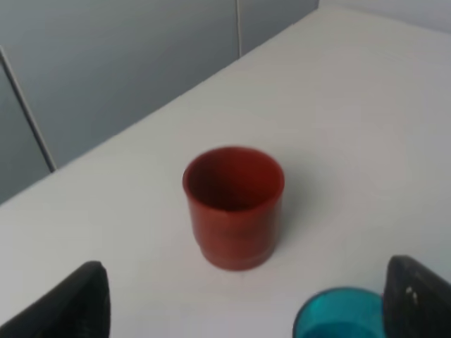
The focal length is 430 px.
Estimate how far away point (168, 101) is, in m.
0.717
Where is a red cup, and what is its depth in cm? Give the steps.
Position in the image: (232, 183)
Opposite edges: (233, 147), (233, 269)
Size in the image = 269 - 147 = 122 px
True size ≈ 10.7 cm
Depth = focal length · true size / size in the image = 430 · 10.7 / 122 = 37.7 cm
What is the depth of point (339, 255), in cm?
39.3
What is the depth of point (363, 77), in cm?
62.5
